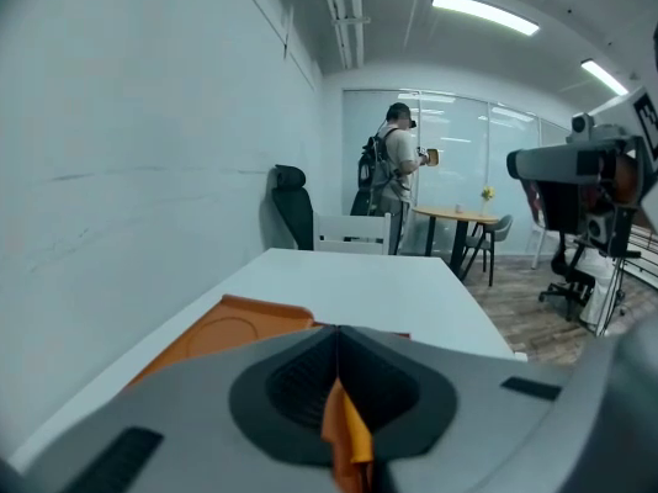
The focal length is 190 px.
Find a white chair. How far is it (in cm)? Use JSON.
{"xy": [353, 234], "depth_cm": 85.6}
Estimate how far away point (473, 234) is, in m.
2.051
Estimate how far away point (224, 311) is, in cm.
21.8
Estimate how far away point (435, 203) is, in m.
2.476
